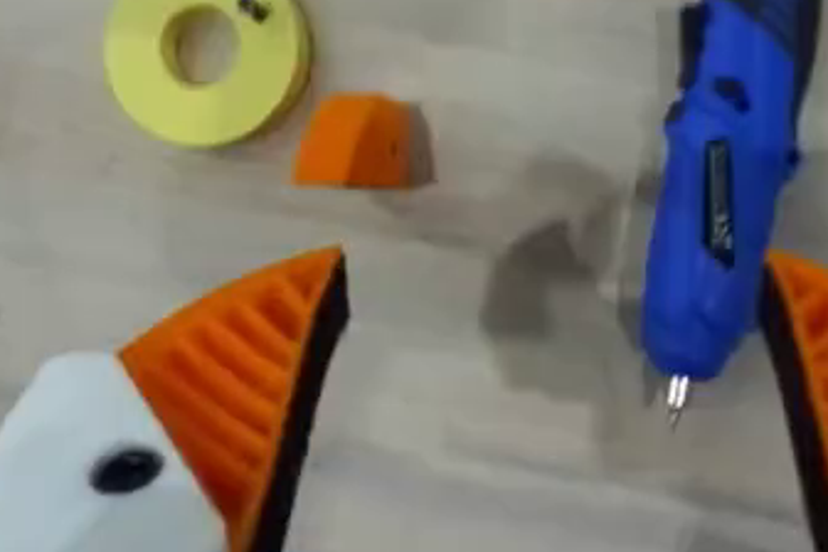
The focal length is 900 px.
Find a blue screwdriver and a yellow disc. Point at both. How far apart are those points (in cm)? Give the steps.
Blue screwdriver: at (750, 28), depth: about 35.0 cm
Yellow disc: at (208, 114), depth: about 39.6 cm
Difference in the image plane: about 22.9 cm
Depth difference = 39.6 - 35.0 = 4.6 cm
Total distance = sqrt(difference in the image plane^2 + depth difference^2) = sqrt(22.9^2 + 4.6^2) = 23.4 cm
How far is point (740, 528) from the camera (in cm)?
38.6
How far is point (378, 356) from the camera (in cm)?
40.3
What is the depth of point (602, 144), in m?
0.393
